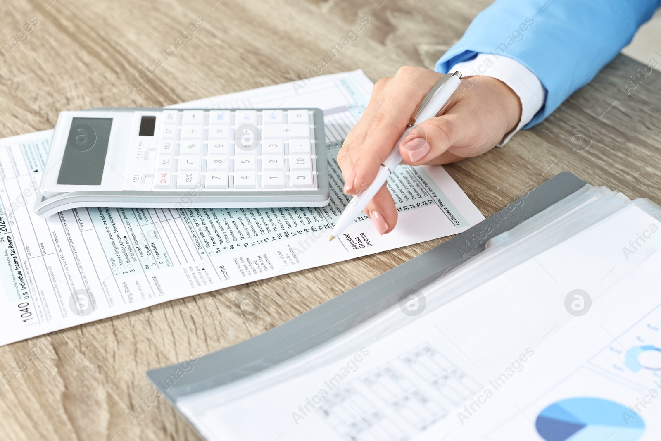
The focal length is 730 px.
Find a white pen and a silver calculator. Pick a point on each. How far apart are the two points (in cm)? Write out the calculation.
White pen: pixel (395, 156), depth ≈ 42.5 cm
Silver calculator: pixel (185, 160), depth ≈ 43.6 cm
Difference in the image plane ≈ 12.4 cm
Depth difference = 43.6 - 42.5 = 1.1 cm
Total distance = √(difference in the image plane² + depth difference²) = √(12.4² + 1.1²) = 12.4 cm
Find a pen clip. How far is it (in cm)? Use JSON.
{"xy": [431, 94], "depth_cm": 44.0}
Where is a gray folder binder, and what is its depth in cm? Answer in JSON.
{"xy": [358, 301], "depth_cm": 39.0}
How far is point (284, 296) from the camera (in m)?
0.396
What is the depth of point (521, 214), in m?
0.435
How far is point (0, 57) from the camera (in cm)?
53.4
